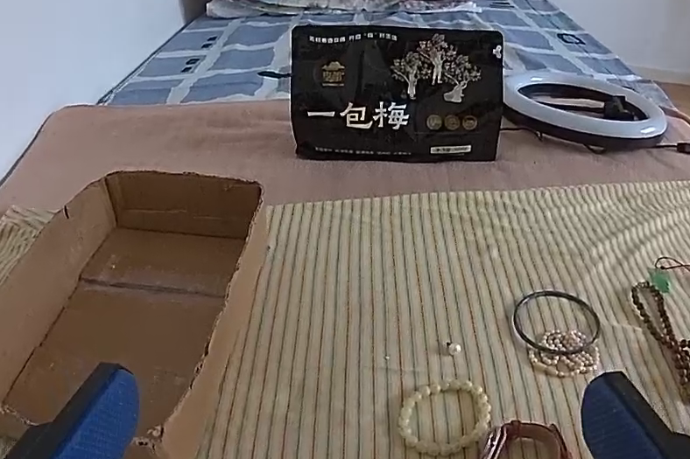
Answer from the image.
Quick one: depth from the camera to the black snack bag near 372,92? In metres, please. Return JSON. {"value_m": 0.589}
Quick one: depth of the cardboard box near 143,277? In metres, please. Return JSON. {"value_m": 0.434}
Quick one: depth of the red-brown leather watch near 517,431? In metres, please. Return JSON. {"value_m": 0.305}
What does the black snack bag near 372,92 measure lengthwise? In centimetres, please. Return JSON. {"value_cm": 23.6}
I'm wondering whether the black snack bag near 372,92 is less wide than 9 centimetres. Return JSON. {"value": false}
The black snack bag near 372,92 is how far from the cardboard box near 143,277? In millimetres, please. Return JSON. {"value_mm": 317}
